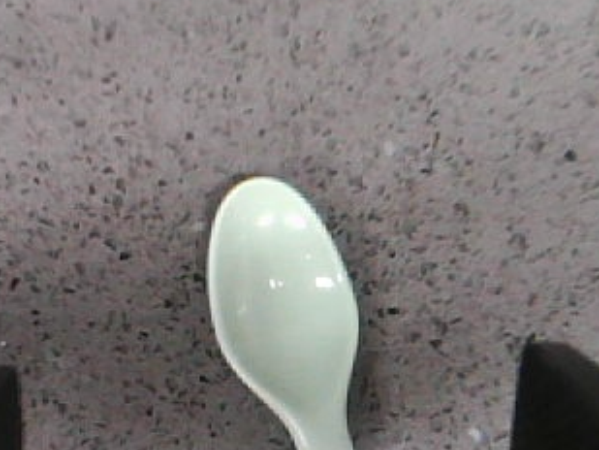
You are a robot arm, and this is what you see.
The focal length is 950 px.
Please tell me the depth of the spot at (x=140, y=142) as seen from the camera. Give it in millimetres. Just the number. 233
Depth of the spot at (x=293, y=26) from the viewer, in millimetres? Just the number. 243
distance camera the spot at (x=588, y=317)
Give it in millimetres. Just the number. 243
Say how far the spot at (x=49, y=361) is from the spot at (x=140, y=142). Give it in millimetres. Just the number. 56
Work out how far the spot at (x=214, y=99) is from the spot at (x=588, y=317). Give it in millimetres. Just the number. 107
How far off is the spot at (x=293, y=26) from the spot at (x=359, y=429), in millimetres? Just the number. 101
